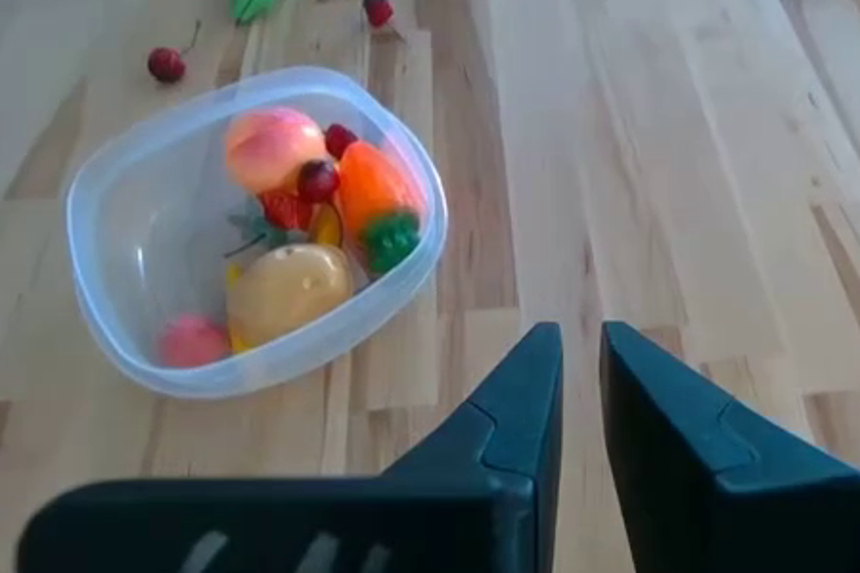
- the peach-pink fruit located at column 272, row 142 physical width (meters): 0.05
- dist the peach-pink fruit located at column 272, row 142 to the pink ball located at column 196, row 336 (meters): 0.11
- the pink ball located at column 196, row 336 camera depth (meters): 0.29
